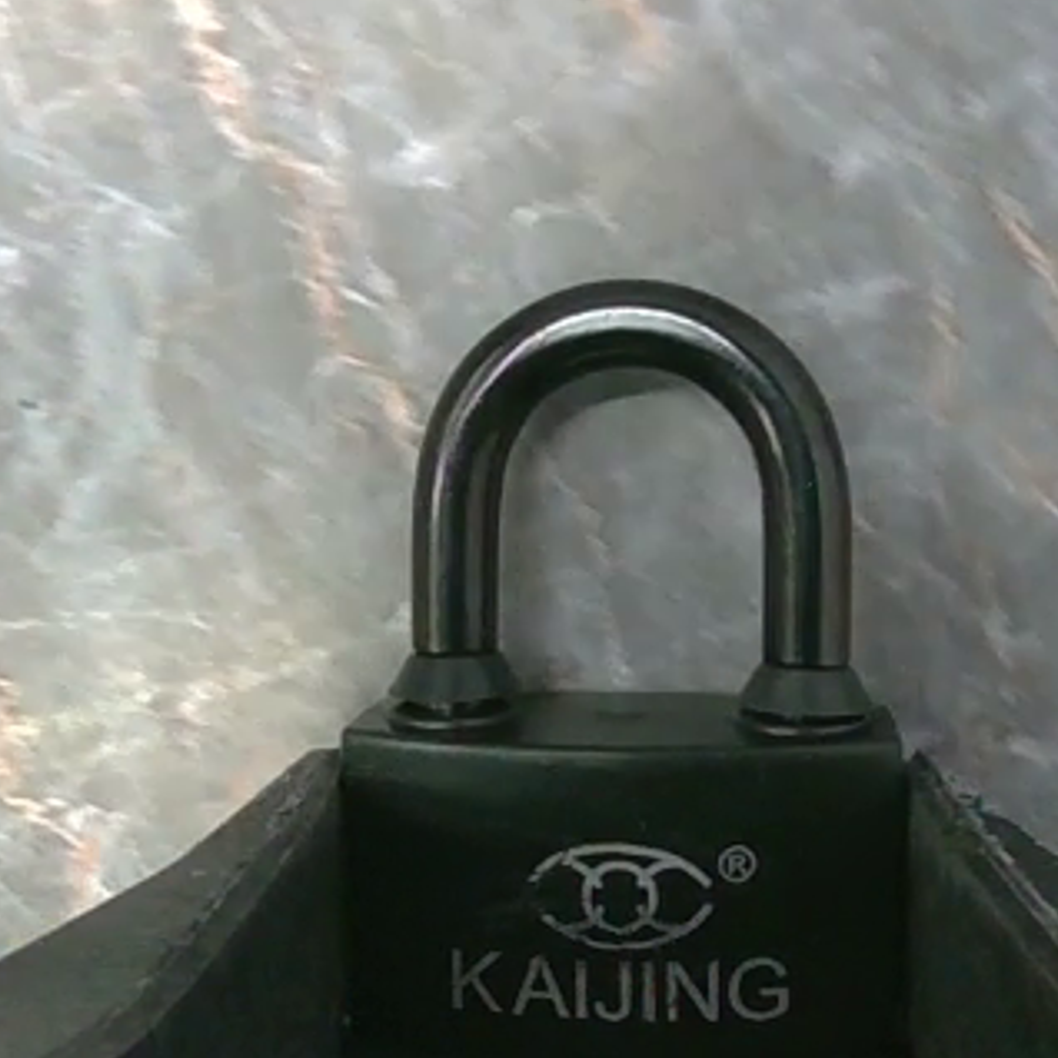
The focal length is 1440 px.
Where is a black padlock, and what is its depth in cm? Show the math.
Pixel: (627, 853)
Edges: (341, 761), (903, 761)
Span in pixels = 903 - 341 = 562 px
Real span ~ 5.1 cm
Distance from the camera = focal length * real span / span in pixels = 1440 * 5.1 / 562 = 13.1 cm
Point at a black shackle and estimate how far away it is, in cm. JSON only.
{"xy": [607, 327], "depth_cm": 13.7}
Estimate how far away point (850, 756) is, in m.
0.129
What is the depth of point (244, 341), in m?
0.145
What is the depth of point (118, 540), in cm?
14.9
